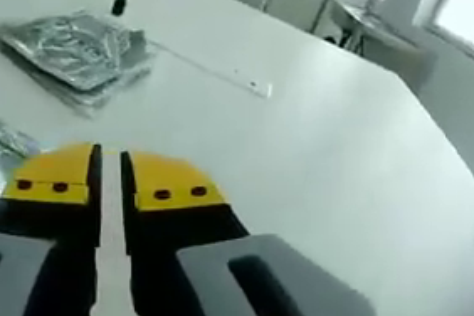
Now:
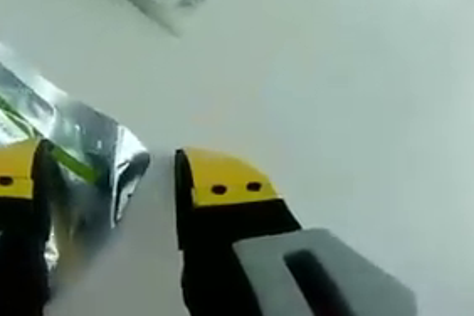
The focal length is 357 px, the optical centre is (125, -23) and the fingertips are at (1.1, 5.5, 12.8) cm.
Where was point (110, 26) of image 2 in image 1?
[51, 113]
